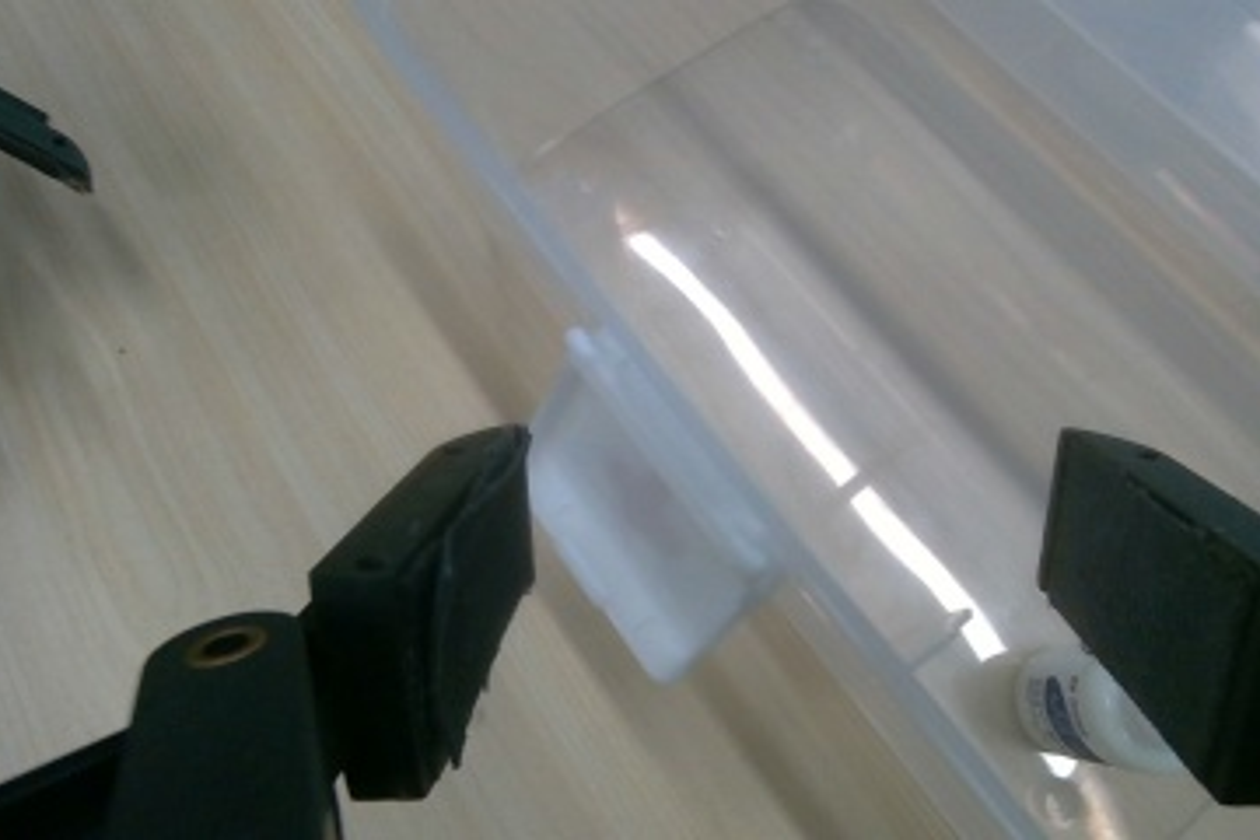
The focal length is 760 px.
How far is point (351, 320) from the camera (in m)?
0.27
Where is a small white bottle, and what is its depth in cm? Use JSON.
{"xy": [1079, 715], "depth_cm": 18.4}
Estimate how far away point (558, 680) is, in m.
0.23
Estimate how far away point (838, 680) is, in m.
0.23
